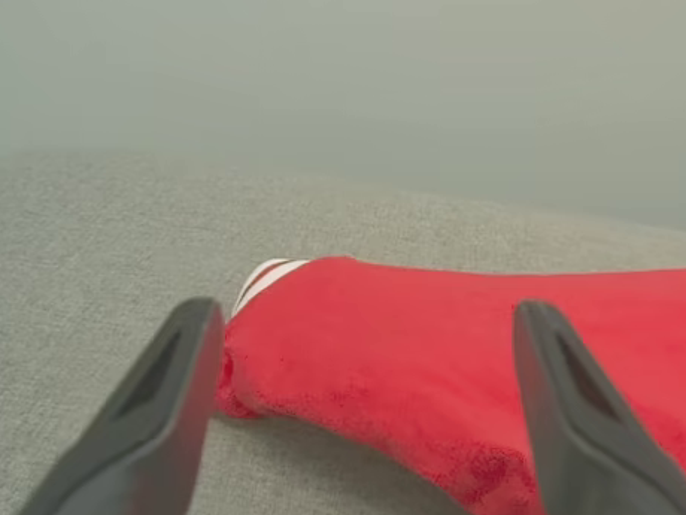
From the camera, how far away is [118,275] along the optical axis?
32.4 cm

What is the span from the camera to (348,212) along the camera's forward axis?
1.311 ft

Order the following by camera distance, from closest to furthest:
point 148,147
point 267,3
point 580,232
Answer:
point 580,232
point 267,3
point 148,147

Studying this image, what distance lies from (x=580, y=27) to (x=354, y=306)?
1.659ft

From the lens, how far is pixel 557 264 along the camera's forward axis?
36.2 cm

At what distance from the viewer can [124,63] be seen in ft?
2.46

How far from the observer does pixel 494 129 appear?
0.72 meters

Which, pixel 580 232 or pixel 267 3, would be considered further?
pixel 267 3

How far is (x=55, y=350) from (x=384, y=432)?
0.14 m

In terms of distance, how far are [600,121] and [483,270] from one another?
0.41 m

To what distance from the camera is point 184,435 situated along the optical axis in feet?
0.28

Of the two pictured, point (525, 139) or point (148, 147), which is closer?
point (525, 139)

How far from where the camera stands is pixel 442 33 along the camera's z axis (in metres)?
0.68

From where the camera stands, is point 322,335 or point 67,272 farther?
point 67,272

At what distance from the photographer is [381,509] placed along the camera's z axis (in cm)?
22.4

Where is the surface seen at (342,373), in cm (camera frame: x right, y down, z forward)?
(0.0, 3.6, 22.4)

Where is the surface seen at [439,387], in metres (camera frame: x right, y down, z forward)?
(0.029, 0.038, 0.215)

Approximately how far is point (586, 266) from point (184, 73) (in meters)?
0.51

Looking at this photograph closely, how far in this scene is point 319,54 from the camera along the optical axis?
713 mm

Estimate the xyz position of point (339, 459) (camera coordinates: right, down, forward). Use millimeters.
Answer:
(-1, 67, 240)

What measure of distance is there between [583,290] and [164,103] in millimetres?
578

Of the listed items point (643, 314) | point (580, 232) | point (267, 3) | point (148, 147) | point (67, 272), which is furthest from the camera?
point (148, 147)

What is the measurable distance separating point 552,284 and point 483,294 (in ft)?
0.12
